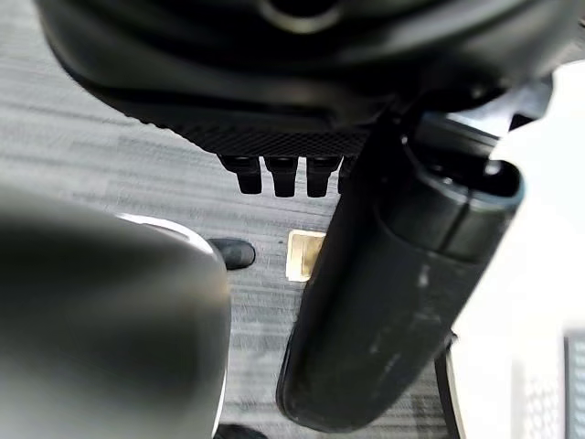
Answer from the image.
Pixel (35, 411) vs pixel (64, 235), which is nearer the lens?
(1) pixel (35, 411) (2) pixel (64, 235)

(1)

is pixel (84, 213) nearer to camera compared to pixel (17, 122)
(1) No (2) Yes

(2)

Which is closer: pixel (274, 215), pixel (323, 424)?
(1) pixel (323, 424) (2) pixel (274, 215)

(1)

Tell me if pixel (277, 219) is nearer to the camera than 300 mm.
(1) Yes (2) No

(2)

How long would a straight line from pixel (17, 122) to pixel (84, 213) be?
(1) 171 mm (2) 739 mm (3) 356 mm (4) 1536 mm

(2)

